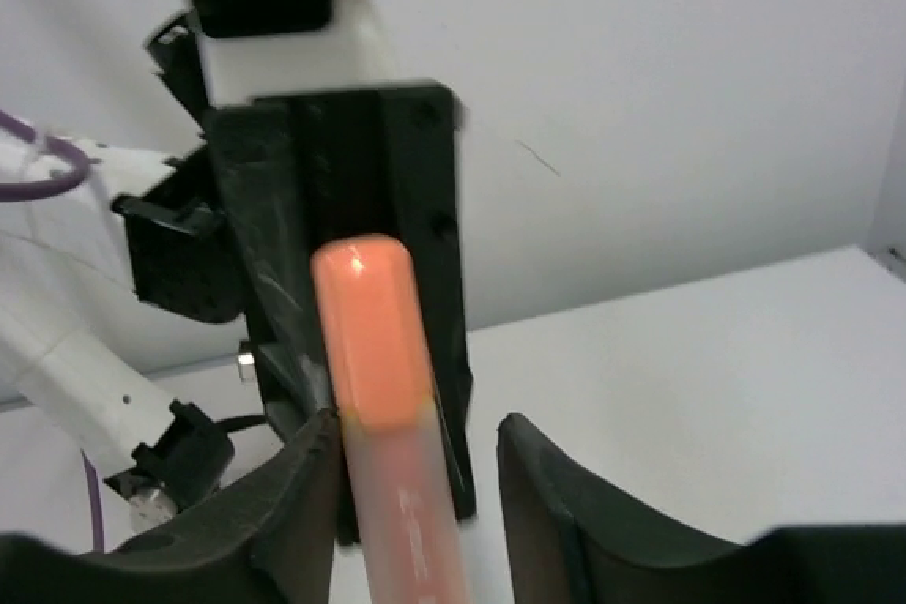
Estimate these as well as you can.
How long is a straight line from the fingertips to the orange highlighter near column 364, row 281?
0.038m, roughly.
